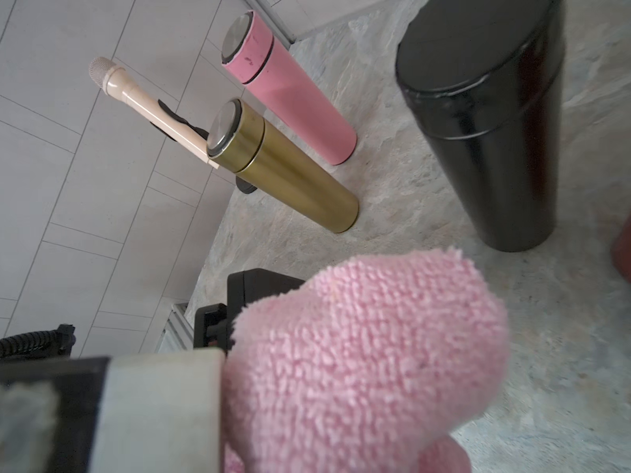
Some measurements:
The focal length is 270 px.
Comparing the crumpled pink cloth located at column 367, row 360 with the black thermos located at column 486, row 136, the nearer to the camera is the crumpled pink cloth.
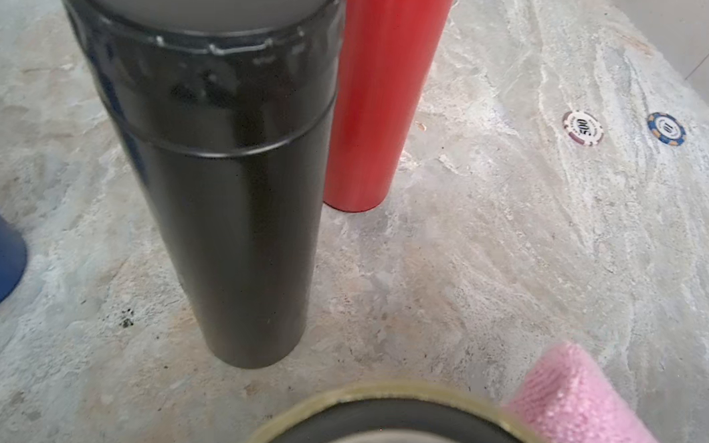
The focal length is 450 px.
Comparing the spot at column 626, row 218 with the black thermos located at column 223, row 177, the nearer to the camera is the black thermos located at column 223, row 177.
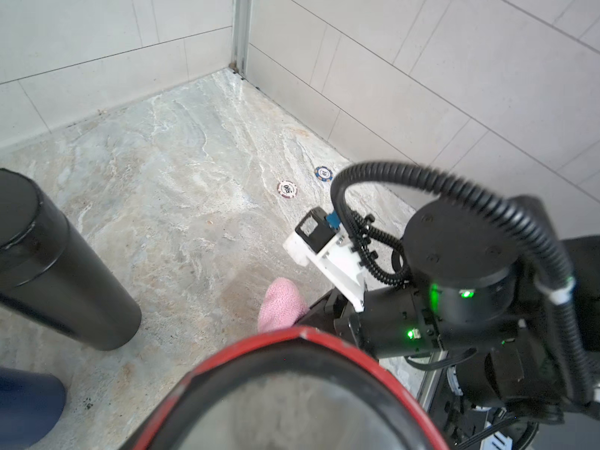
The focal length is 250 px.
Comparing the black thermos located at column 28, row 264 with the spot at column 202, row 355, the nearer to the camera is the black thermos located at column 28, row 264.
